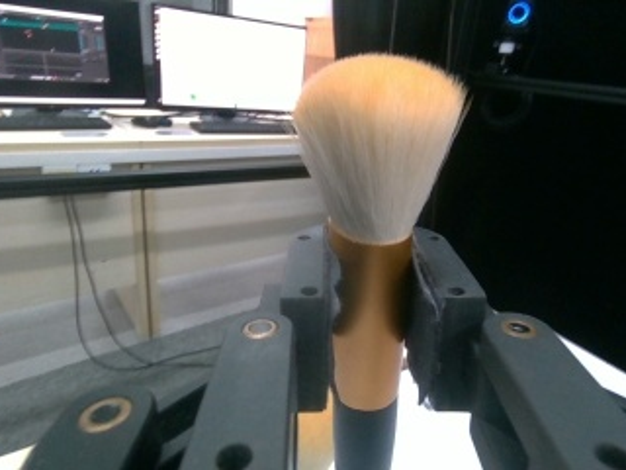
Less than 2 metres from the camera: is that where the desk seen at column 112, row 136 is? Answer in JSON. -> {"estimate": true}
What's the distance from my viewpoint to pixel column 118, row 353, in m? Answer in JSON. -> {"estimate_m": 1.49}
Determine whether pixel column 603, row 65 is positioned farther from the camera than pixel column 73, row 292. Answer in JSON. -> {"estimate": false}
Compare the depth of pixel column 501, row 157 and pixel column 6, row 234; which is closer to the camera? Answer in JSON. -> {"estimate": "pixel column 6, row 234"}
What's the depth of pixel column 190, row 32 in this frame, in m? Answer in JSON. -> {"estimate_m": 1.54}
